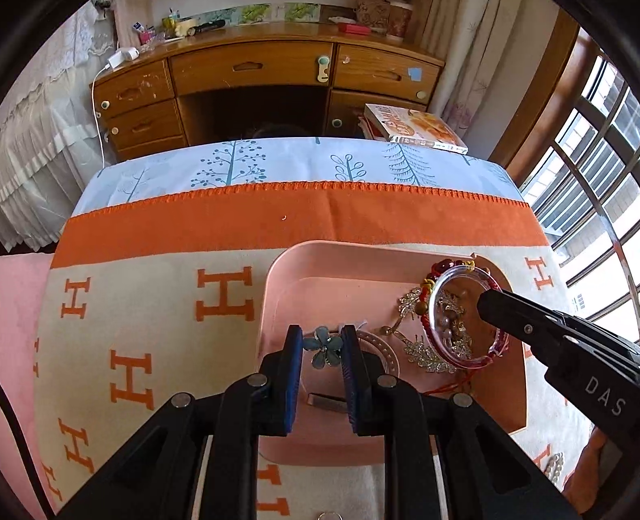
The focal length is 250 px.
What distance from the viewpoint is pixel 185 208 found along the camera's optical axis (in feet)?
0.703

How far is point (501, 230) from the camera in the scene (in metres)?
0.242

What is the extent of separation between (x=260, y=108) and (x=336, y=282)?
859 millimetres

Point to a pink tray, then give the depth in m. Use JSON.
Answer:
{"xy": [286, 276], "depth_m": 0.165}

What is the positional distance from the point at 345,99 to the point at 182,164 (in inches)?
24.63

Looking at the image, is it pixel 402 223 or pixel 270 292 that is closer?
pixel 270 292

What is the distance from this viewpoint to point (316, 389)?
14.5 cm

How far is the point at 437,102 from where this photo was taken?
2.110ft

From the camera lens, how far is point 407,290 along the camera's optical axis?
18.9cm

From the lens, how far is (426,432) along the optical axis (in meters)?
0.051

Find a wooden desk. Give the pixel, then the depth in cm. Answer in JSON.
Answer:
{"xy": [254, 73], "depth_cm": 56.9}

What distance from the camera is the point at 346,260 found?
0.168 metres

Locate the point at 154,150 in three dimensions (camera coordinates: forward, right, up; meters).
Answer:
(0.728, -0.625, 0.424)

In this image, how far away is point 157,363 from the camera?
0.474 ft

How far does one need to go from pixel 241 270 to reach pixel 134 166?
23.9 centimetres

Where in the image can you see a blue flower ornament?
(323,348)

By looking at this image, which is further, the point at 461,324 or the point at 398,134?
the point at 398,134

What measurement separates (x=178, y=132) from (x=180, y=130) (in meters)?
0.015

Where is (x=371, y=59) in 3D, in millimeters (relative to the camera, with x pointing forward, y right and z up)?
(542, 150, 589)

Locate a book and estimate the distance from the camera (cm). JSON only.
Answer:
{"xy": [417, 126], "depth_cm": 53.2}

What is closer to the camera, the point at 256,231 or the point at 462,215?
the point at 256,231
